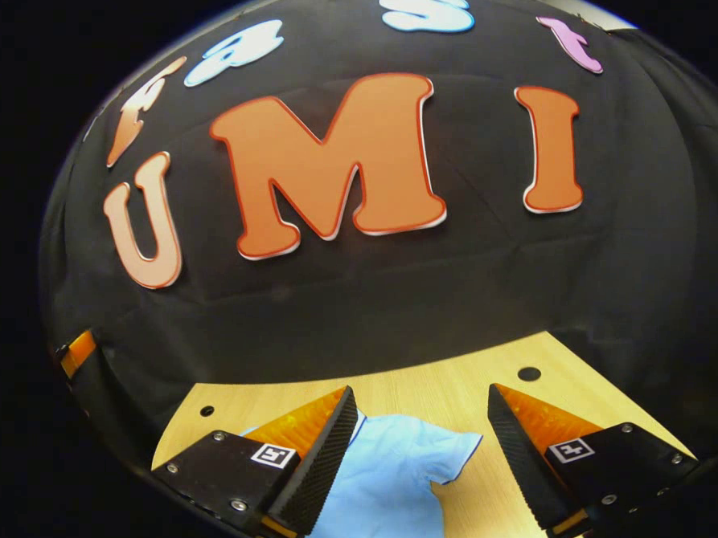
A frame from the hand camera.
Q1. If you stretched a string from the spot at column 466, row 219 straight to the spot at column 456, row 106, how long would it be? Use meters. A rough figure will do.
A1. That's roughly 0.23 meters.

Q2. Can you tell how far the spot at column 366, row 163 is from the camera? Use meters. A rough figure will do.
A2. The spot at column 366, row 163 sits about 0.36 meters away.

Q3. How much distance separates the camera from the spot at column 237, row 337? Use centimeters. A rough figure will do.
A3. 50 centimeters.

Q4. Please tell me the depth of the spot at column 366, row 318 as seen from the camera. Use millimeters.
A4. That's 475 millimeters.

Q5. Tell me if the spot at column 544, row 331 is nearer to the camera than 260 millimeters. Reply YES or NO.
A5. NO

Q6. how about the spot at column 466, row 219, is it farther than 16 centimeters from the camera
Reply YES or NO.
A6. YES

